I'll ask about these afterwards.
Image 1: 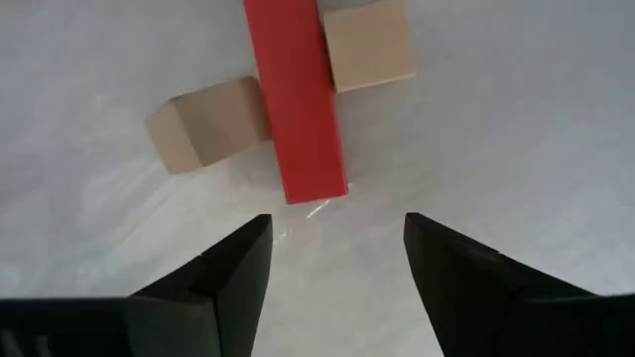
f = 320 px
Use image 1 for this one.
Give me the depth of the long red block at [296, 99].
140 mm

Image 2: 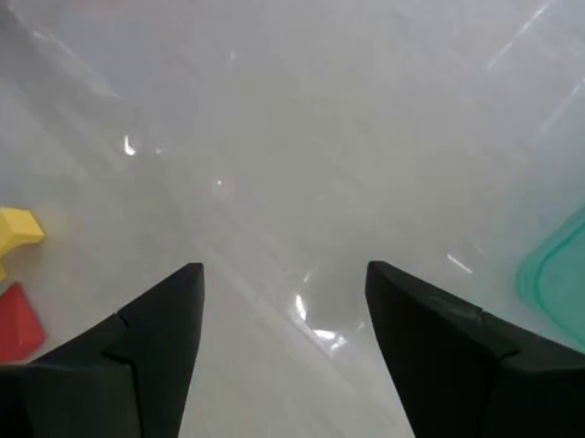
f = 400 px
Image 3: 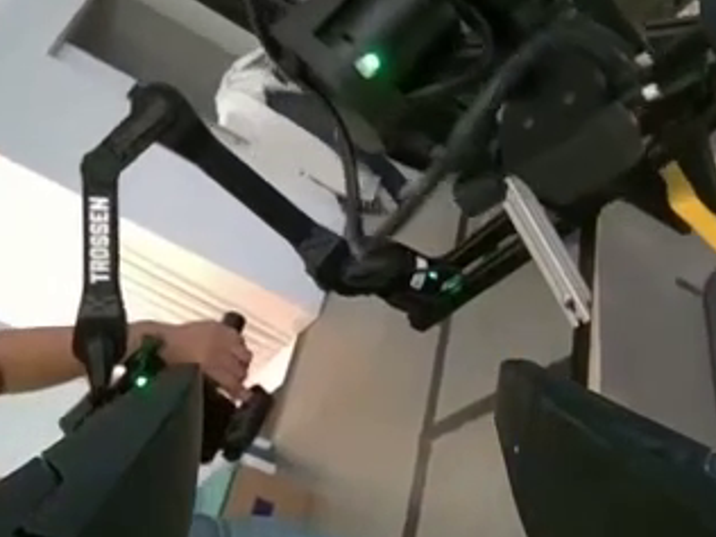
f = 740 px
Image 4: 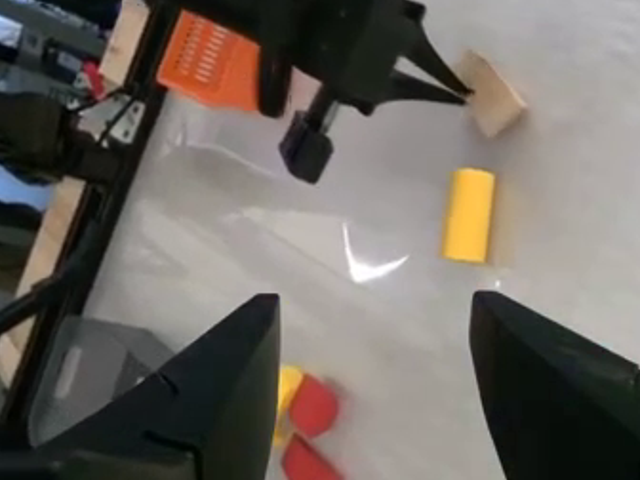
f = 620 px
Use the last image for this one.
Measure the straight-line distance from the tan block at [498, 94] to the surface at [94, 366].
491 mm

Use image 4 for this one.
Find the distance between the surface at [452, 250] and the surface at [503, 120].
98 mm

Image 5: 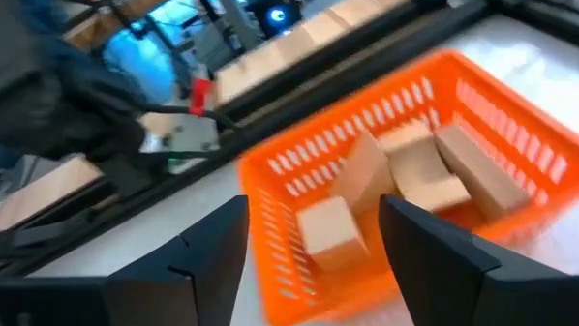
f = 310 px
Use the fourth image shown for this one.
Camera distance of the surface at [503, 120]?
424 mm

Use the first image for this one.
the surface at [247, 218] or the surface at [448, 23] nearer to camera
the surface at [448, 23]

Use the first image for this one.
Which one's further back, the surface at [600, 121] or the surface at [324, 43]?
the surface at [600, 121]

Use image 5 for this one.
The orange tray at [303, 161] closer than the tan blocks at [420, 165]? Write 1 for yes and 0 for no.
0

